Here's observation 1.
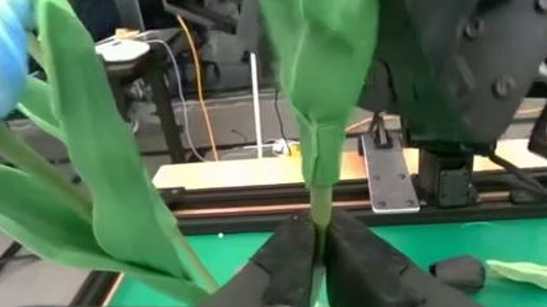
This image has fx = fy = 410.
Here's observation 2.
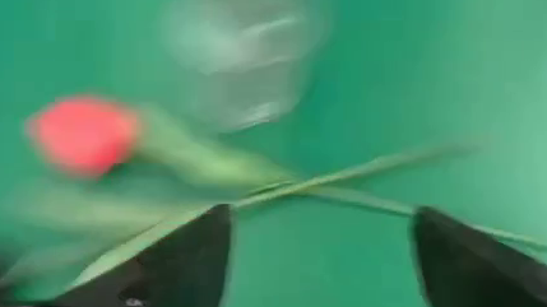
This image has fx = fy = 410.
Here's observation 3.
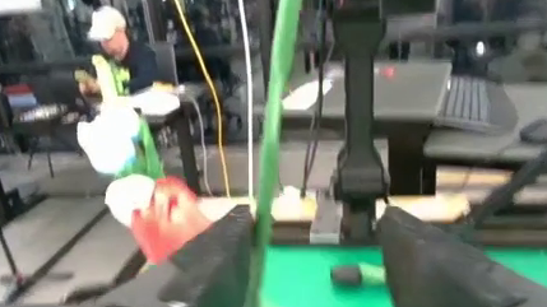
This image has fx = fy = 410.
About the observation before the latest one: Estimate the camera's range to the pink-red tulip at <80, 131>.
23.1 cm

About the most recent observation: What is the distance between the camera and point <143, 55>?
286.3 cm

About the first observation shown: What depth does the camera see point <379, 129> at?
60.2 cm

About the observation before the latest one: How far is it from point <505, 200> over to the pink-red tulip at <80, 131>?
27.0 cm

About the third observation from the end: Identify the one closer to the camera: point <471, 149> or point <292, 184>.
point <471, 149>

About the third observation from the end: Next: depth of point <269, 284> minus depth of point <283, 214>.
-42.0 cm

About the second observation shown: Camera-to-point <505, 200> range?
27.3 cm

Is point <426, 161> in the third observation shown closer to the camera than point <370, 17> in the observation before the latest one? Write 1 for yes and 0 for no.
0

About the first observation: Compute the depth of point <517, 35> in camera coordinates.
11.0 cm

